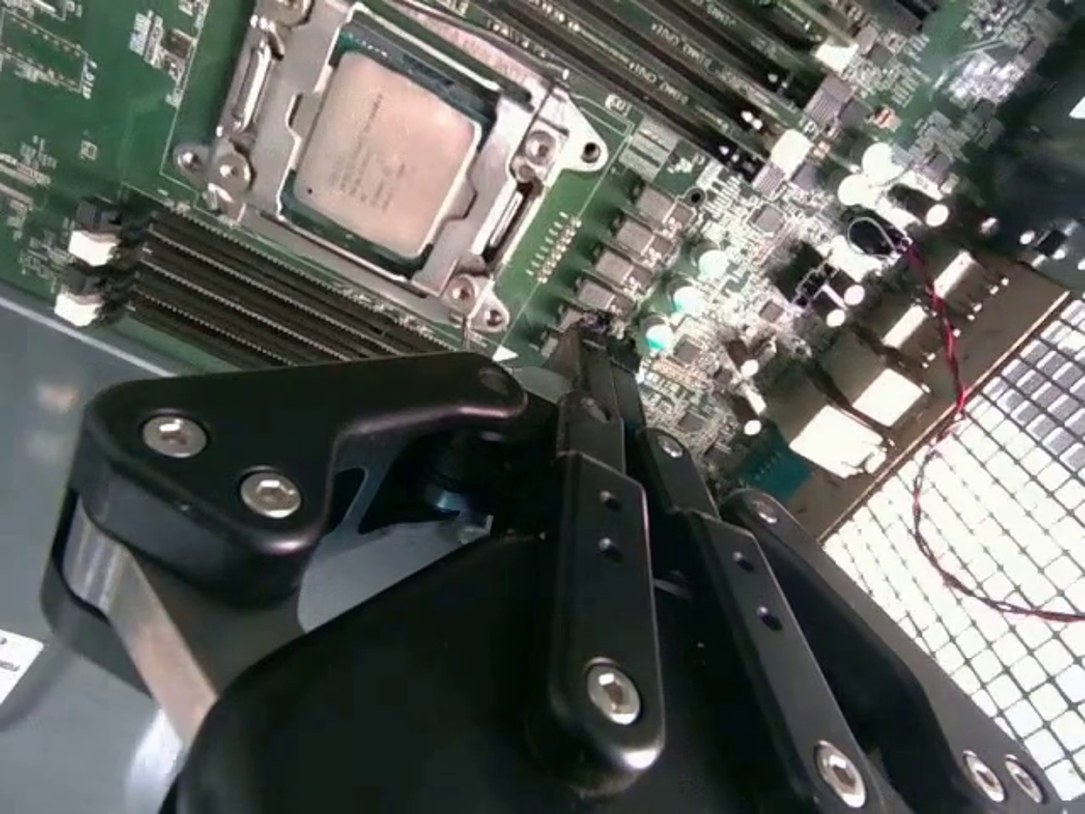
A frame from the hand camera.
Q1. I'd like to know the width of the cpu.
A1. roughly 4 cm

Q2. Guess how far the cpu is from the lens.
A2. roughly 17 cm

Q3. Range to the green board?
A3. roughly 19 cm

